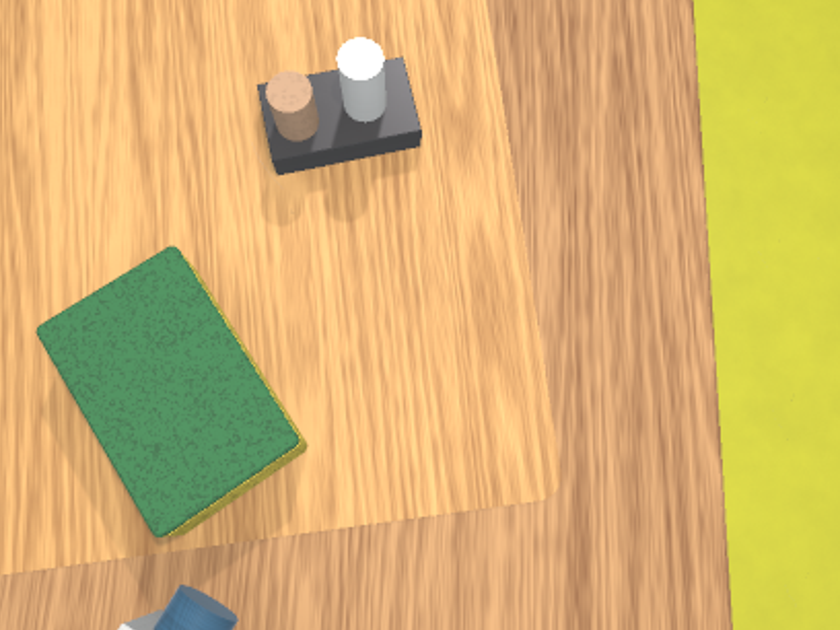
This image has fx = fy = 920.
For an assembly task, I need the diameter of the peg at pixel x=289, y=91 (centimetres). 2.0
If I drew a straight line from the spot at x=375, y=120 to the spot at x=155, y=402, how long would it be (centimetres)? 15.7
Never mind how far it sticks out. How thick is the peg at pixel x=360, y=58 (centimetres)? 2.0
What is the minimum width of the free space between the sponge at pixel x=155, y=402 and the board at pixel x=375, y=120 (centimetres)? 5.8
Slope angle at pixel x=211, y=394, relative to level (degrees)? 0
